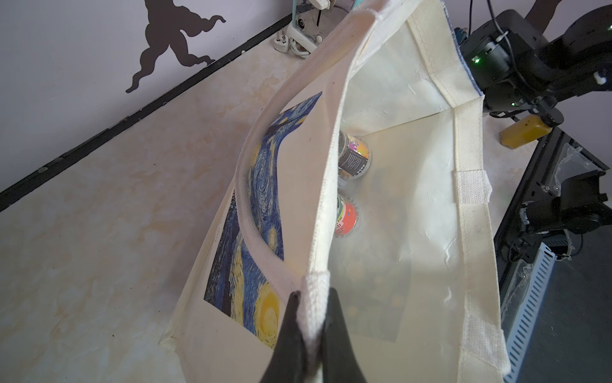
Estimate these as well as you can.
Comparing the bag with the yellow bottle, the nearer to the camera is the bag.
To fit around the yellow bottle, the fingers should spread 5.4 cm.
